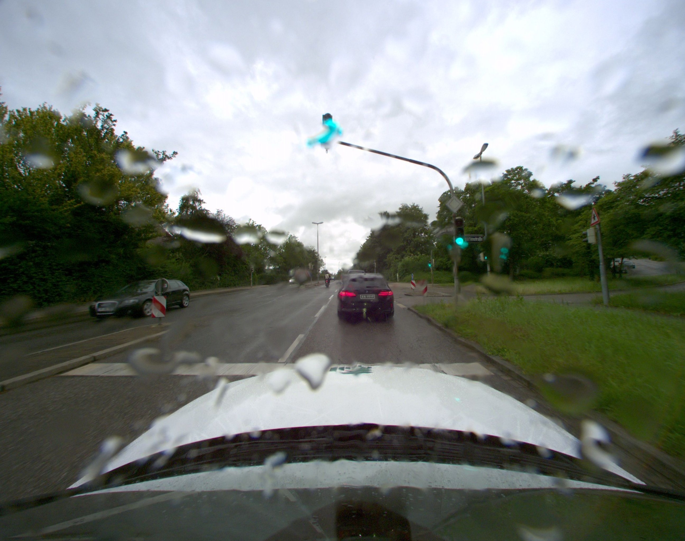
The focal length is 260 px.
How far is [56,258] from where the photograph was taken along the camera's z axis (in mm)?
12684

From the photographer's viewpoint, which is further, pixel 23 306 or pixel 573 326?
pixel 23 306

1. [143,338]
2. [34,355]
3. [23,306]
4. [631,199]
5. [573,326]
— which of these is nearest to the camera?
[573,326]

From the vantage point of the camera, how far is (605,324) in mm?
4694

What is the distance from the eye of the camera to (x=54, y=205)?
12920 millimetres

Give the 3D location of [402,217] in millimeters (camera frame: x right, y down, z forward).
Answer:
(10479, -9761, 48861)

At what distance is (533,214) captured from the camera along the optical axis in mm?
27528

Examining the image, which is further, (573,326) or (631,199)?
(631,199)

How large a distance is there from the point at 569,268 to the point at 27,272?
58400 mm

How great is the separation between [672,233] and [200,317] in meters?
14.6

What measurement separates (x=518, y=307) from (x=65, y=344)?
1099 centimetres

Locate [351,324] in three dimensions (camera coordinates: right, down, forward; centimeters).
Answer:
(11, 162, 759)

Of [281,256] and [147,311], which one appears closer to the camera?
[147,311]

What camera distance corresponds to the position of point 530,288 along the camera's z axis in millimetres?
16250

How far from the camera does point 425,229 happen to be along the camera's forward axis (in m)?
47.0

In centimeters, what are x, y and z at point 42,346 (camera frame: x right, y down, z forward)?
(-686, 173, 578)

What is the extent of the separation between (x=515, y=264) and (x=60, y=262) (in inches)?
1804

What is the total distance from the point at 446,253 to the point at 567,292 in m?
21.9

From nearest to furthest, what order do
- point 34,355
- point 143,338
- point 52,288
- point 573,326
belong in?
point 573,326 < point 34,355 < point 143,338 < point 52,288

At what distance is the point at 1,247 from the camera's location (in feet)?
35.8

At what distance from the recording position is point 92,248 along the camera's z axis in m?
14.4

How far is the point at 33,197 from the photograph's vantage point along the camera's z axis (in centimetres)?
1181

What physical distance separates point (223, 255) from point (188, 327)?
2369 centimetres
